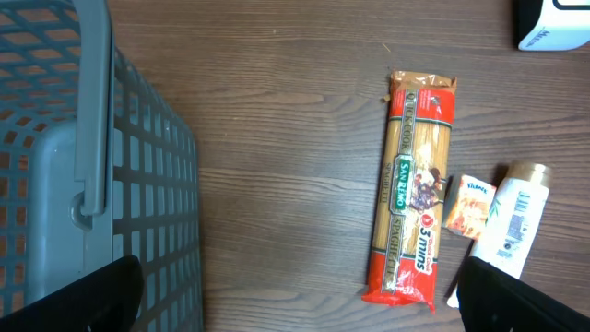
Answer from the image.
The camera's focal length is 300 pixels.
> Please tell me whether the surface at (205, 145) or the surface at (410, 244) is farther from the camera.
The surface at (205, 145)
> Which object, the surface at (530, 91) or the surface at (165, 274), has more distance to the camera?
The surface at (530, 91)
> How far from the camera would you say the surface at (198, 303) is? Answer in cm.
38.4 cm
